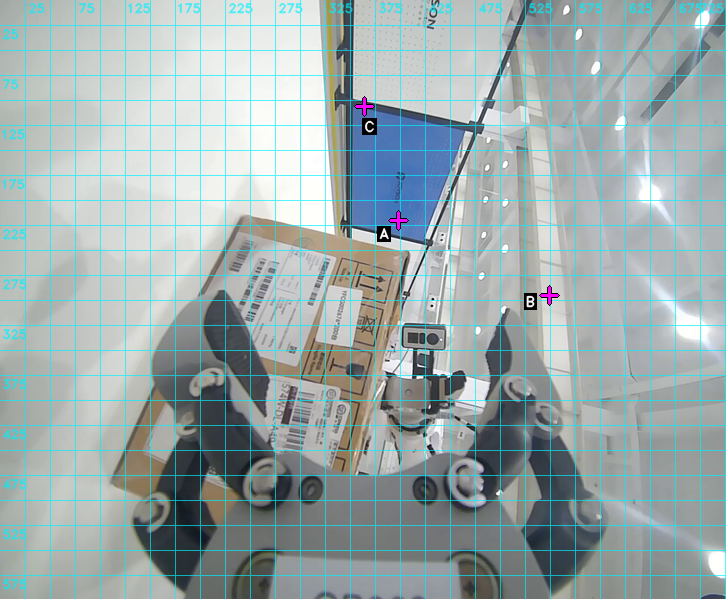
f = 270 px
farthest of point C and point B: point B
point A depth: 3.09 metres
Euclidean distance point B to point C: 5.67 metres
